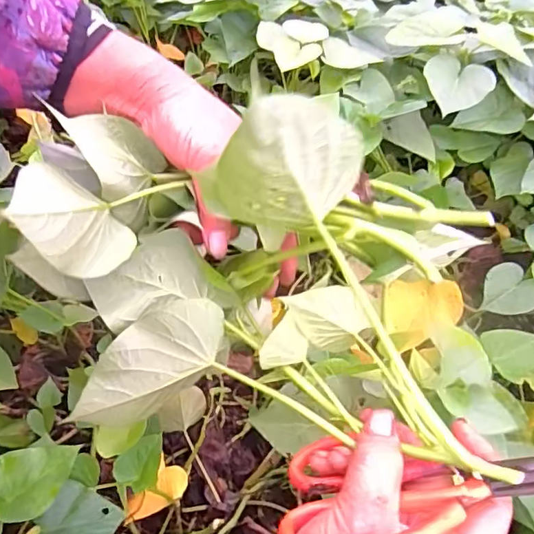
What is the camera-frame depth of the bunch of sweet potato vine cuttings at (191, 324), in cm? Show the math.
Edge pixels: (49, 108), (517, 482)
Actual size parallel to the image plane ≈ 32.1 cm
Size in pixels = √((517 - 49)² + (482 - 108)²) = 599 px
Focal length ≈ 520 px
Distance = focal length × actual size / size in pixels = 520 × 32.1 / 599 = 27.9 cm
